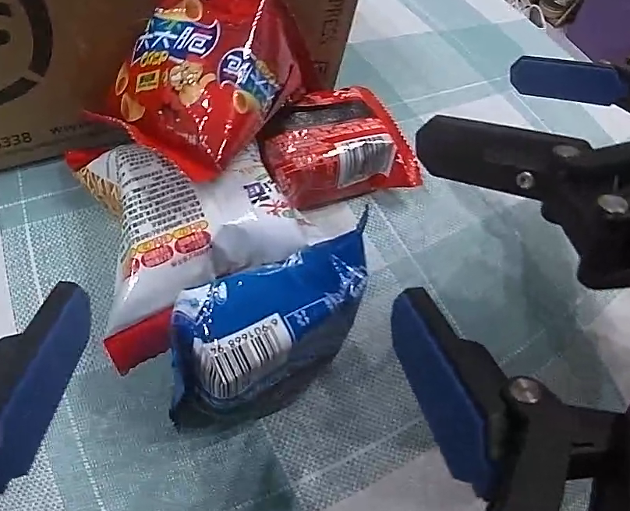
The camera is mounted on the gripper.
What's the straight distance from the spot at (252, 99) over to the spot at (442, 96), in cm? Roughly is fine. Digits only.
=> 22
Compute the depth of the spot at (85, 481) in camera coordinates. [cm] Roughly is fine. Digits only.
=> 17
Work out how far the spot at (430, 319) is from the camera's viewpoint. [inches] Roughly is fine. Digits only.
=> 4
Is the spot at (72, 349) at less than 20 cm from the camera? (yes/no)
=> yes
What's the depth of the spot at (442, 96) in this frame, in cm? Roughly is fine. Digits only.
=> 35
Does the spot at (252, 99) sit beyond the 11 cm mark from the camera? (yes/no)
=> yes
